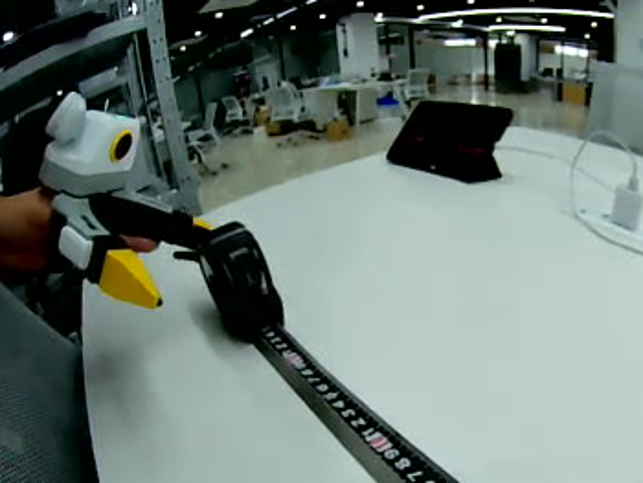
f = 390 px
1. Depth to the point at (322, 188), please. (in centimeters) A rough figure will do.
Approx. 57 centimeters
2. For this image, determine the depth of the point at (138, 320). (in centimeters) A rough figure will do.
Approx. 35 centimeters
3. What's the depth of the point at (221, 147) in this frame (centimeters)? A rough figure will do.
Approx. 477 centimeters
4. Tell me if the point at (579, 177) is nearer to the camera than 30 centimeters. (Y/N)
N
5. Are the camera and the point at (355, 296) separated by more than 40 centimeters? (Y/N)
N
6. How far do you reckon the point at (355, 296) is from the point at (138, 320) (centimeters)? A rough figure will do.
Approx. 22 centimeters
